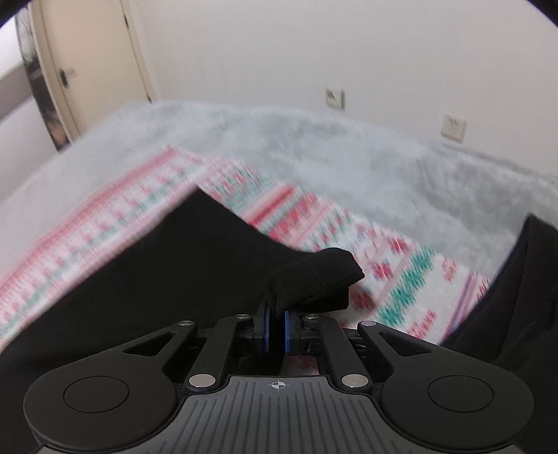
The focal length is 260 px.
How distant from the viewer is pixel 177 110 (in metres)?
0.595

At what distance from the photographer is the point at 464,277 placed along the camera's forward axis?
0.168 meters

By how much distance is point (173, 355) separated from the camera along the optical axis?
65mm

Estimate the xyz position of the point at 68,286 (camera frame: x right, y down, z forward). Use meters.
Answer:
(-0.243, 0.051, 0.223)

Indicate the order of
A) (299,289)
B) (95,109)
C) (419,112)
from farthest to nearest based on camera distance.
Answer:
(95,109)
(419,112)
(299,289)

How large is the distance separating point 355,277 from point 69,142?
194.1 centimetres

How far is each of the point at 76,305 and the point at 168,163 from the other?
0.852 feet

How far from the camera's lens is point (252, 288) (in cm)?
19.3

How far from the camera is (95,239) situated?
0.904 ft

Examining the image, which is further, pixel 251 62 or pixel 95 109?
pixel 95 109

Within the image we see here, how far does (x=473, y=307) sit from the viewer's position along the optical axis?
5.77 inches

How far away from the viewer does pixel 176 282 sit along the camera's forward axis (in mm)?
205

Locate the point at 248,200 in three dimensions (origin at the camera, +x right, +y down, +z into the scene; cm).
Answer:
(-3.4, -4.4, 27.4)

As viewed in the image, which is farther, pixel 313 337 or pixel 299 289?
pixel 299 289

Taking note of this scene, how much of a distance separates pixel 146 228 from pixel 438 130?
963 mm

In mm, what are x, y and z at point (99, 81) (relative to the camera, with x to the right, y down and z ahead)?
(-1437, -1274, 1403)

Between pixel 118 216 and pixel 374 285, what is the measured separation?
12.52 inches

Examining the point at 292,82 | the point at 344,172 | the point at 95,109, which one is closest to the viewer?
the point at 344,172

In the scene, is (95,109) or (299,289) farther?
(95,109)

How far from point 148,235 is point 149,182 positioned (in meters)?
0.135

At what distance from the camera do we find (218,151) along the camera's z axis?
365 millimetres

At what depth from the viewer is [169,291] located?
199mm

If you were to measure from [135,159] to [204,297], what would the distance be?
375 mm
